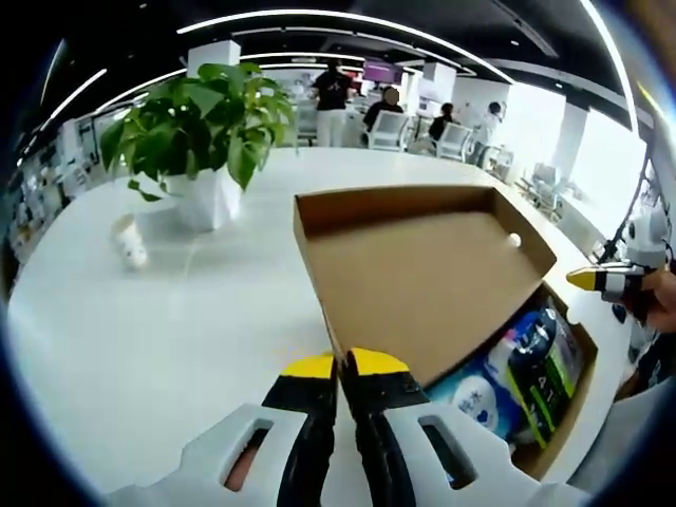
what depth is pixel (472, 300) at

About 17.7 cm.

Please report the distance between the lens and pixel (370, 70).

About 232.6 cm.

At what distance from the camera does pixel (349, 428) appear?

About 16.7 cm.

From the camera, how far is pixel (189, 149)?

About 23.6 cm.

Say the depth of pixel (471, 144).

About 282.6 cm.

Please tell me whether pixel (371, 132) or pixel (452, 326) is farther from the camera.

Pixel (371, 132).

